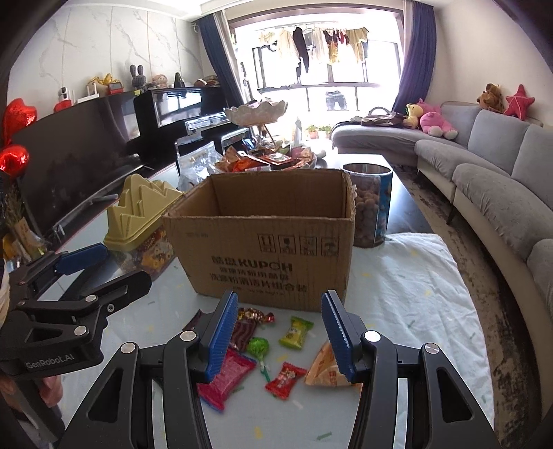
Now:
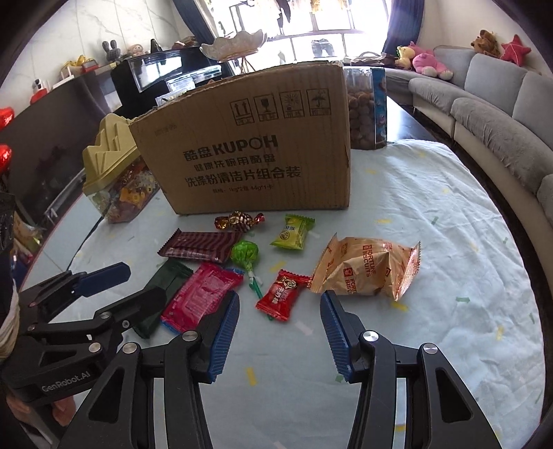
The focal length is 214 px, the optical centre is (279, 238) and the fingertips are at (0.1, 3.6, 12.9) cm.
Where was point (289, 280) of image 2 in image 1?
[290, 372]
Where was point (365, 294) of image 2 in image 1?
[343, 385]
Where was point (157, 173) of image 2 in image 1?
[184, 261]
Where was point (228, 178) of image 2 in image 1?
[247, 282]
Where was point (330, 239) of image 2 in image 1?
[324, 343]
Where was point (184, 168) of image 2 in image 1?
[210, 266]
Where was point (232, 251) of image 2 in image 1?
[249, 345]
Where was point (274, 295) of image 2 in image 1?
[279, 382]
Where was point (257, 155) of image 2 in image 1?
[274, 273]
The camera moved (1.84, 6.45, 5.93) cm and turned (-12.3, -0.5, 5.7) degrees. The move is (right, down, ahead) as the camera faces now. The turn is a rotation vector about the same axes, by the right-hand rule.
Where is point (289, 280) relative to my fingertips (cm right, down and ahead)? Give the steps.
Match in image 1: (290, 372)
Lens distortion: too large to triangulate
Estimated depth ≈ 16.6 cm
Right of the camera = (x - centre x) × depth / focal length = (289 - 279) × 16.6 / 214 = 0.8 cm
Down from the camera = (y - centre y) × depth / focal length = (280 - 238) × 16.6 / 214 = 3.3 cm
From the fingertips = (right, down, depth) - fingertips = (0.8, 3.3, 16.6) - (0.1, 3.6, 12.9) = (0.7, -0.3, 3.7) cm
Between the fingers? no
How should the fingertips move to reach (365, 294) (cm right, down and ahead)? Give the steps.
Match in image 1: (343, 385)
Lens distortion: too large to triangulate
Estimated depth ≈ 14.3 cm
Right of the camera ≈ 6.2 cm
Down from the camera ≈ 4.1 cm
From the fingertips = (right, down, depth) - fingertips = (6.2, 4.1, 14.3) - (0.1, 3.6, 12.9) = (6.1, 0.5, 1.4) cm
Between the fingers? no
